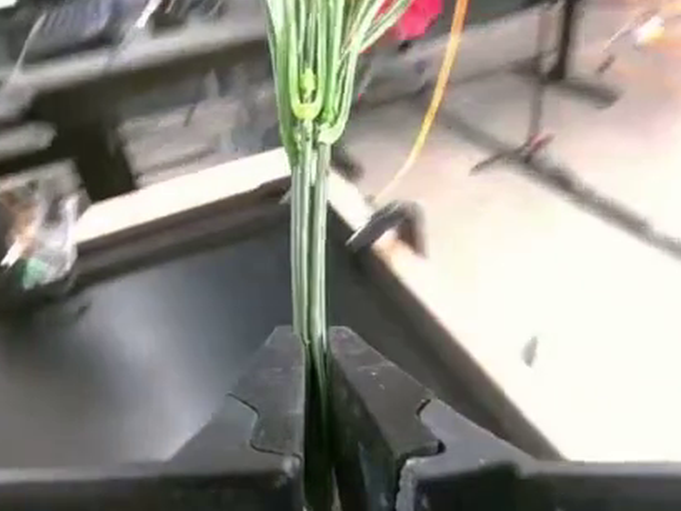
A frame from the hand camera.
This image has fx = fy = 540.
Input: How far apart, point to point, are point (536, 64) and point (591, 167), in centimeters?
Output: Estimated: 126.7 centimeters.
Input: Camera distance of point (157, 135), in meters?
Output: Somewhere near 3.029 meters.
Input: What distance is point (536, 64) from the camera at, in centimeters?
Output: 331.2 centimeters.
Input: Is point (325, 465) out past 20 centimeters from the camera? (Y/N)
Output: N
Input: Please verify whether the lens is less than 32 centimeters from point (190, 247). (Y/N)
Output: N
